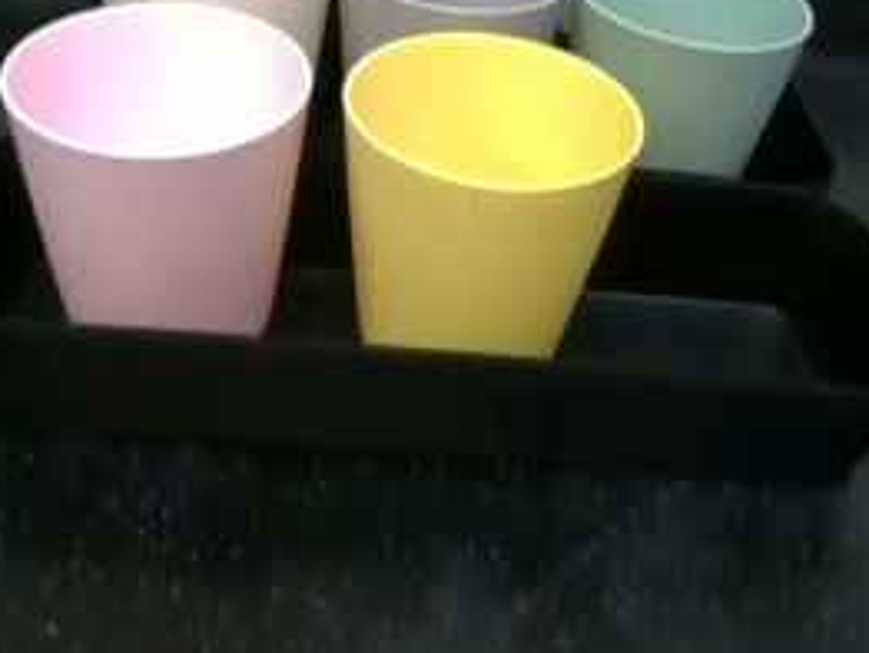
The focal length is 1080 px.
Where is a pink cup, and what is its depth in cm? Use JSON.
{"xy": [160, 87], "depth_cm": 30.1}
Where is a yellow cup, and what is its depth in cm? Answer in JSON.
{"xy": [492, 120], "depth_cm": 31.1}
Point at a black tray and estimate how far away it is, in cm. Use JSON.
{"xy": [734, 303], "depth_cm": 35.6}
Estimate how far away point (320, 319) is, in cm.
32.9
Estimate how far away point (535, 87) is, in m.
0.306
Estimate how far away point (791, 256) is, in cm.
34.2
